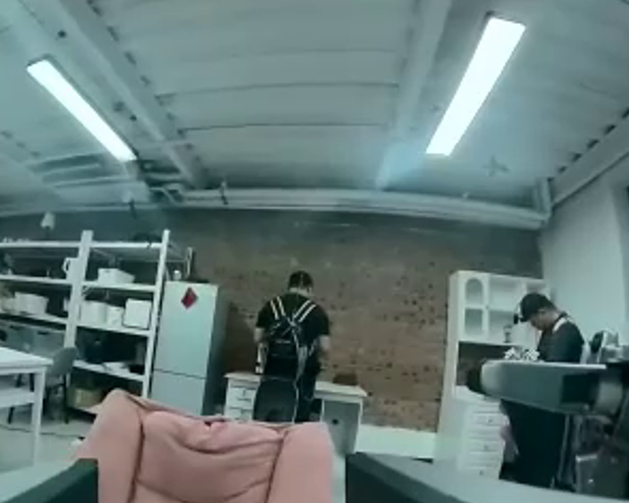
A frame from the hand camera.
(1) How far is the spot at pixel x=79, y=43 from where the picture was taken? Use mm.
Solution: Estimated at 1526mm.
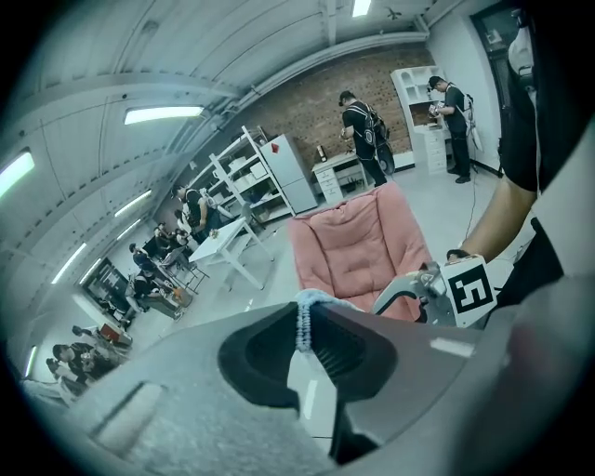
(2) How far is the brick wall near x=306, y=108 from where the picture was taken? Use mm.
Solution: Estimated at 2209mm.
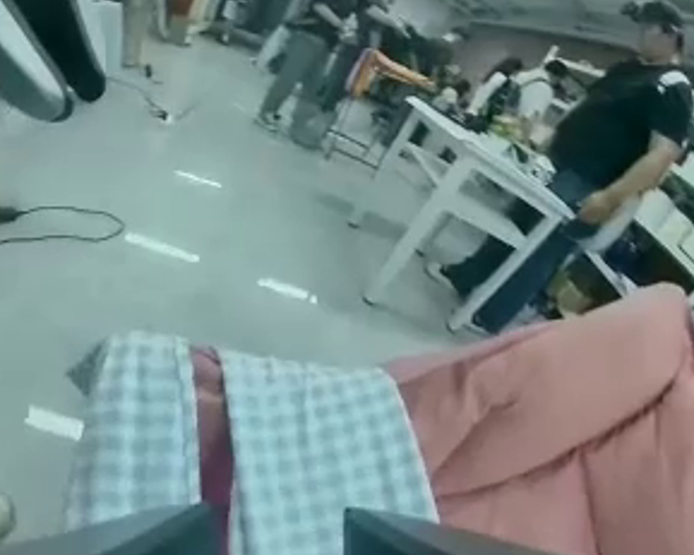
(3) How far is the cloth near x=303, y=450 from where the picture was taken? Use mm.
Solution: Estimated at 295mm.
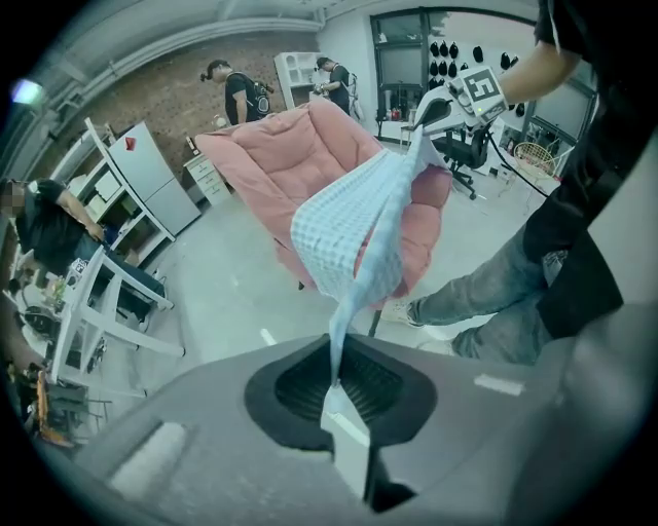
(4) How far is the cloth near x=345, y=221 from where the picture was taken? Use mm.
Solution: Estimated at 354mm.
